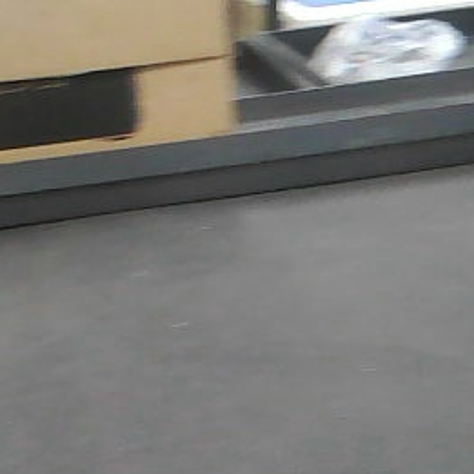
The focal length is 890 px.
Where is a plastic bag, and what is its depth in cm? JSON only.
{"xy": [367, 48], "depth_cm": 181.1}
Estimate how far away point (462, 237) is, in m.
0.91
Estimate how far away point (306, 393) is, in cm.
69.0
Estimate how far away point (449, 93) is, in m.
1.26
